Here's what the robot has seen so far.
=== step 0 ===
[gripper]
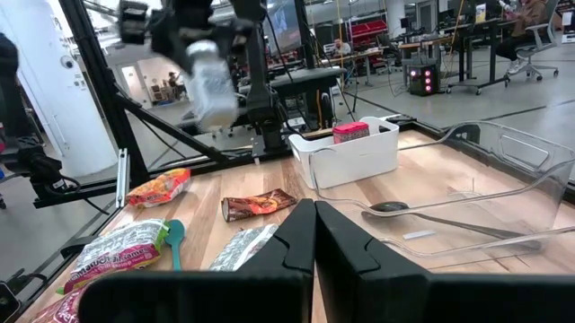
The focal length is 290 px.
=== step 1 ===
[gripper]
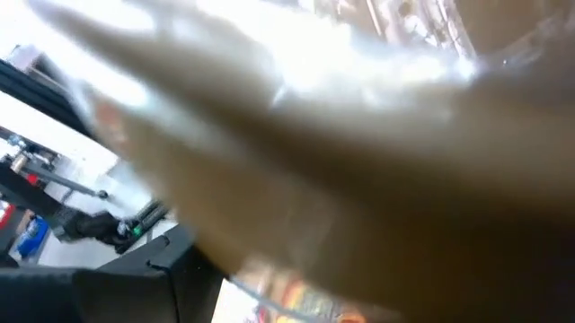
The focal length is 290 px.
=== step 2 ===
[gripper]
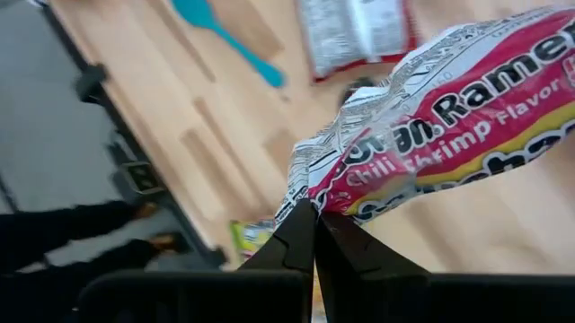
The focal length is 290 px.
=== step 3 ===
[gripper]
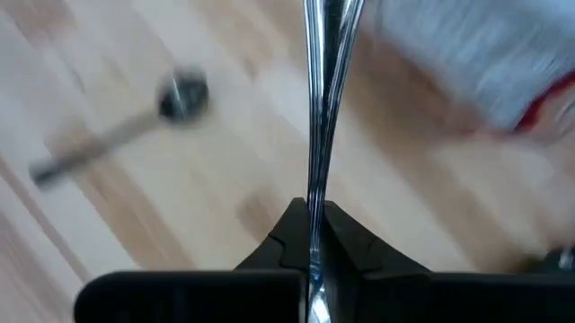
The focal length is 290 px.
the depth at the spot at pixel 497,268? 0.25m.
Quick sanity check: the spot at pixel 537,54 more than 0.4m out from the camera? No.
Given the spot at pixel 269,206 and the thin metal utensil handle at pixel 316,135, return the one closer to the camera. The thin metal utensil handle at pixel 316,135.
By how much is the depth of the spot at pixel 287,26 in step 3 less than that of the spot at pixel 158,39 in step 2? 0.12m.
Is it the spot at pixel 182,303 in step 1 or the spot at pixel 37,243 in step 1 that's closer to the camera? The spot at pixel 182,303 in step 1.
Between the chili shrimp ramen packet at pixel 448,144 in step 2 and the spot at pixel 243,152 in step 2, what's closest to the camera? The chili shrimp ramen packet at pixel 448,144 in step 2.
